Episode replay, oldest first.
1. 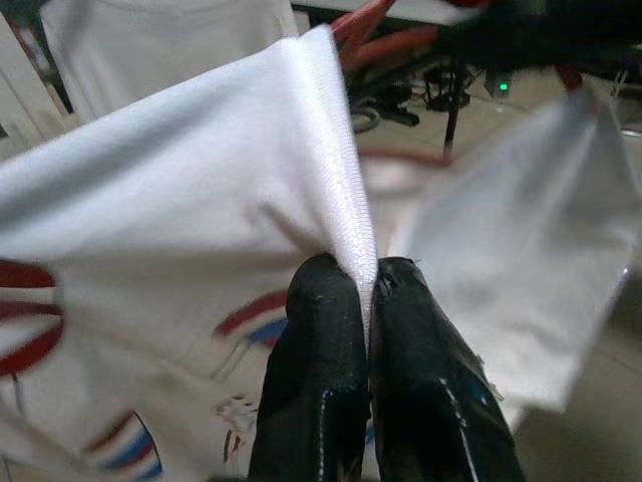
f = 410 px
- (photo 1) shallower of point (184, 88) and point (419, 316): Point (419, 316)
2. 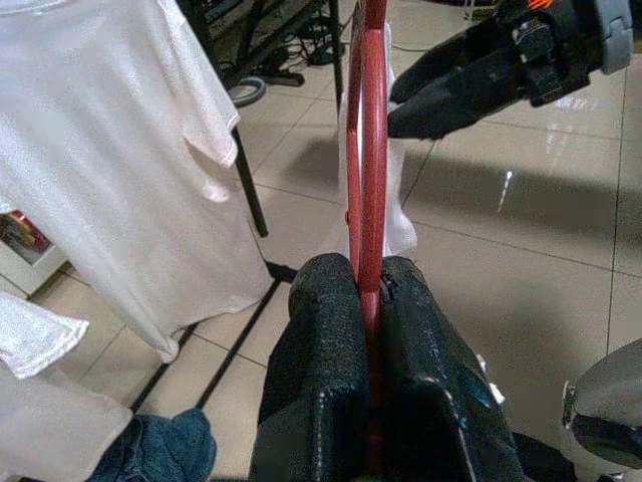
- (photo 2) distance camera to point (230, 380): 95.1 centimetres
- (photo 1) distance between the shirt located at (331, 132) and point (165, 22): 63.1 centimetres
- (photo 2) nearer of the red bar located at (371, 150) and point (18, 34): The red bar located at (371, 150)
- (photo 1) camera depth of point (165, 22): 58.9 centimetres
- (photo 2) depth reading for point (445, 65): 25.5 centimetres
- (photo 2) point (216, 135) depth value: 63.8 centimetres
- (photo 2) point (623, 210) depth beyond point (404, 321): 98.3 centimetres
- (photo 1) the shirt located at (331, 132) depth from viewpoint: 8.5 centimetres
